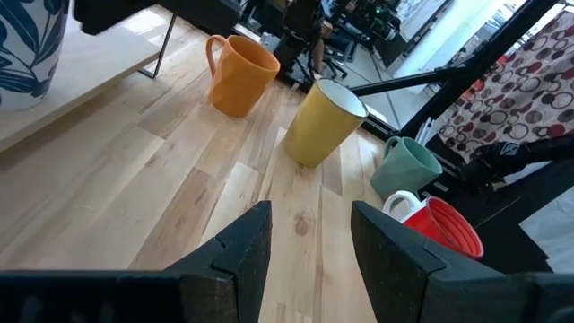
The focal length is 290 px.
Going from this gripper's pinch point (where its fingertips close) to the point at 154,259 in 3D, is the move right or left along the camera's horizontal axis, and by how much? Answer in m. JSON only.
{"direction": "left", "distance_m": 0.126}

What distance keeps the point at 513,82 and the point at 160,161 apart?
10.297 feet

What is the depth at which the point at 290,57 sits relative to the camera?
0.654 metres

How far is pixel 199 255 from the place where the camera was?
65mm

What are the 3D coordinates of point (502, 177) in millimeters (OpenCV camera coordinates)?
(583, 35, 783)

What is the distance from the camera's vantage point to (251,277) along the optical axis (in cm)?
7.1

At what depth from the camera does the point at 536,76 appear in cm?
232.2

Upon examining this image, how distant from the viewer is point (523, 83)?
2.421 meters

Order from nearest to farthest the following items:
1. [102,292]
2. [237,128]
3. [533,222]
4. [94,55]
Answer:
1. [102,292]
2. [94,55]
3. [237,128]
4. [533,222]

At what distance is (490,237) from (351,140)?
239.0 centimetres

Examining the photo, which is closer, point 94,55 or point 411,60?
point 94,55

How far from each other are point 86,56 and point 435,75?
646 millimetres

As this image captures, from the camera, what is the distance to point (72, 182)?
258 millimetres

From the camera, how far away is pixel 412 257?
6.5 cm

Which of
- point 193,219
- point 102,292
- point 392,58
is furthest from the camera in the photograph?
point 392,58

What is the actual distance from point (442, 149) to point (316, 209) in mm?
3113

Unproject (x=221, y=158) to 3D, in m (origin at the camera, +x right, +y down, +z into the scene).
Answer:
(-0.088, -0.008, 0.384)

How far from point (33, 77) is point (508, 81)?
10.748 feet

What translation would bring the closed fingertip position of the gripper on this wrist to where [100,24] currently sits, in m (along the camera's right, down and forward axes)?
(-0.151, -0.123, 0.105)

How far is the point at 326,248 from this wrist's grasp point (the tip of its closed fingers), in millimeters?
276

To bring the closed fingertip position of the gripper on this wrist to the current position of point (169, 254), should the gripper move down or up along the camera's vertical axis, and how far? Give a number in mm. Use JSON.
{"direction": "down", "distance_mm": 62}

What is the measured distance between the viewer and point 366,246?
9.0 centimetres

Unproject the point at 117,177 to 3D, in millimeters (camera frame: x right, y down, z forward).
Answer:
(-169, 13, 285)

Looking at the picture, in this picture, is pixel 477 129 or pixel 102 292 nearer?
pixel 102 292

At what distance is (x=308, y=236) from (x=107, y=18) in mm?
297

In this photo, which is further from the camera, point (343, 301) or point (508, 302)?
point (343, 301)

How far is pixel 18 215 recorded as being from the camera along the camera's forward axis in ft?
0.718
